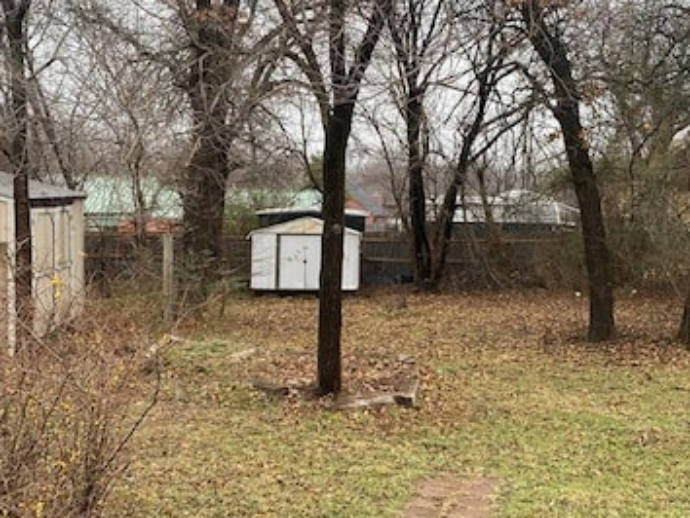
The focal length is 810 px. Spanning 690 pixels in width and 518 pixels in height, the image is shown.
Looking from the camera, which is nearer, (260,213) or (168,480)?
(168,480)

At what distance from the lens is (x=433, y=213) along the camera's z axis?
16814 millimetres

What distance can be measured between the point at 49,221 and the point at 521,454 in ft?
23.9

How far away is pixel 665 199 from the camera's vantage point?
956 centimetres

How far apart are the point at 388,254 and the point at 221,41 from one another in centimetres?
920

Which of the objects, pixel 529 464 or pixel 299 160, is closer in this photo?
pixel 529 464

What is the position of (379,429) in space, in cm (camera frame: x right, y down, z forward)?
(25, 125, 592)

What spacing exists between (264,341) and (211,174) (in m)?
3.31

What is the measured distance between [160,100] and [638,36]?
5.05 m

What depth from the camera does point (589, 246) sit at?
9572 mm

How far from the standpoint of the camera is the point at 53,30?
41.0 feet

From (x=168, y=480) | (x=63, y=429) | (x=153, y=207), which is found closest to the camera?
(x=63, y=429)

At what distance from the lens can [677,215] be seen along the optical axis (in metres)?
9.54

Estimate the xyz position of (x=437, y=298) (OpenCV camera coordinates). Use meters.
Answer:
(1.75, 0.75, 15.16)

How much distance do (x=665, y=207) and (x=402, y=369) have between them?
4.03 metres

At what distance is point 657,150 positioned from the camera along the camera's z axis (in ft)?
35.4

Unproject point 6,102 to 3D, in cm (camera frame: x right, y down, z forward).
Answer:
(-473, -220, 1144)

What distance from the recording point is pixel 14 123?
1004 centimetres

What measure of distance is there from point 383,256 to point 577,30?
28.7 feet

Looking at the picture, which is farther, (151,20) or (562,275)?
(562,275)

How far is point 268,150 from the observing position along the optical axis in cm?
1409

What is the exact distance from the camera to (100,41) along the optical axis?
35.7ft

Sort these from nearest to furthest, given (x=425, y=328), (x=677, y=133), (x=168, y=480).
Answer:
(x=168, y=480)
(x=677, y=133)
(x=425, y=328)
